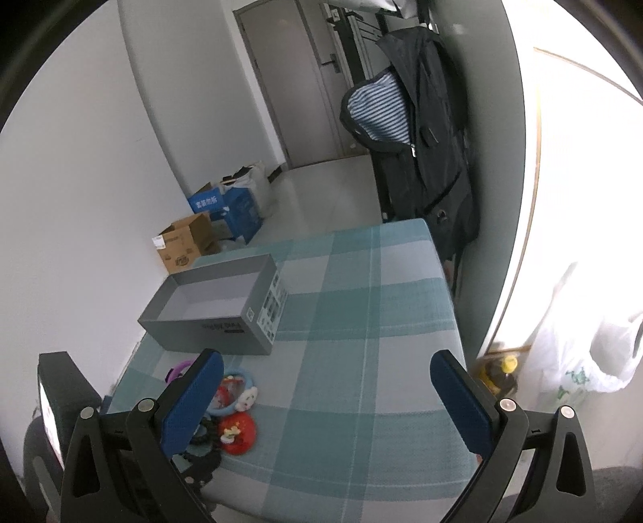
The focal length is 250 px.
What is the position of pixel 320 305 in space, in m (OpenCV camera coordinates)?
(-0.009, 0.030, 0.283)

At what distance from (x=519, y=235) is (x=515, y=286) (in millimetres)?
101

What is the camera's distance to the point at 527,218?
0.226 m

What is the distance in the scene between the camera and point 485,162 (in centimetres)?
30.5

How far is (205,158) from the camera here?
1.371m

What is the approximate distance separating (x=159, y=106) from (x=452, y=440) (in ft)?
5.683

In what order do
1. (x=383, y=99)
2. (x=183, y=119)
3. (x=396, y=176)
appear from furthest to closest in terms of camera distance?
(x=183, y=119), (x=396, y=176), (x=383, y=99)

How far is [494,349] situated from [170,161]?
5.406 feet

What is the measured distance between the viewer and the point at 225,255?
0.447 m

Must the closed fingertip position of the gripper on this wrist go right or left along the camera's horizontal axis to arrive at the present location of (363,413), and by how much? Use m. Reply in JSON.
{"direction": "right", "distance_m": 0.028}

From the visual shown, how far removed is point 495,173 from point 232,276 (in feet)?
1.324

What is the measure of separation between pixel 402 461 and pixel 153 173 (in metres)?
1.430

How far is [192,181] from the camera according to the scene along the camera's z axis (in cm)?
128.4

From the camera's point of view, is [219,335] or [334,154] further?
[334,154]

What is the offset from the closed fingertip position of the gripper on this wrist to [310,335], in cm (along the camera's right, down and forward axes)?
(-1.9, 2.2, 12.4)

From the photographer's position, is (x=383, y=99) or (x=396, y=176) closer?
(x=383, y=99)

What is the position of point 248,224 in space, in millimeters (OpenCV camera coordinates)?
(-465, -320, 1393)

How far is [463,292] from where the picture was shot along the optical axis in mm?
551

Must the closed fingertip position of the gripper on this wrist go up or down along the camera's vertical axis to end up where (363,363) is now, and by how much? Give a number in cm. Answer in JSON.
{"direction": "down", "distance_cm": 3.9}

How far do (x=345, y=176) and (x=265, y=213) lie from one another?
0.727m

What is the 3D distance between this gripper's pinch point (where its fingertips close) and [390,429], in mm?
94

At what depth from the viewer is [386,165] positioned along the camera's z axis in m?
0.424

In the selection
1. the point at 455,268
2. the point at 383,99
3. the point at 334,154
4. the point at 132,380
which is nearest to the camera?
the point at 132,380

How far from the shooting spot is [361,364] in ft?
0.692

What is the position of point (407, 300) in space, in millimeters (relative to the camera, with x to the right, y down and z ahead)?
(83, 23, 250)

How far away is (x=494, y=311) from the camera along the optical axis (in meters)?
0.354

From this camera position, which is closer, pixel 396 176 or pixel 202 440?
pixel 202 440
